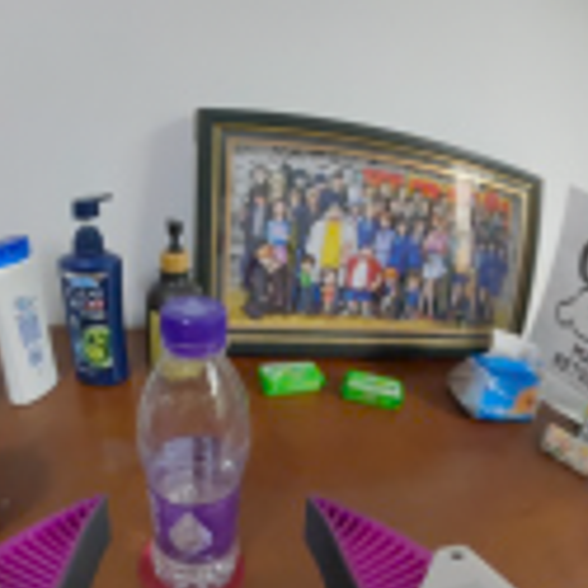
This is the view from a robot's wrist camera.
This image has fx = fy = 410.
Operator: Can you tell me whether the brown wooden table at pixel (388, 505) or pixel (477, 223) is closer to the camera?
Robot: brown wooden table at pixel (388, 505)
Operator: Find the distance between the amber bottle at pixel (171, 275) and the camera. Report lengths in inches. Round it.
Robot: 19
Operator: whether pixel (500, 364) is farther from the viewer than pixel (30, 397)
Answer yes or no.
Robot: Yes.
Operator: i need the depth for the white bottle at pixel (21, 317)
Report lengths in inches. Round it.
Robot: 15
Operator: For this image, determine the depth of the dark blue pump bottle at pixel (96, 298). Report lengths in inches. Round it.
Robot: 17
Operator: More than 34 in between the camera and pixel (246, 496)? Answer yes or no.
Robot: No.
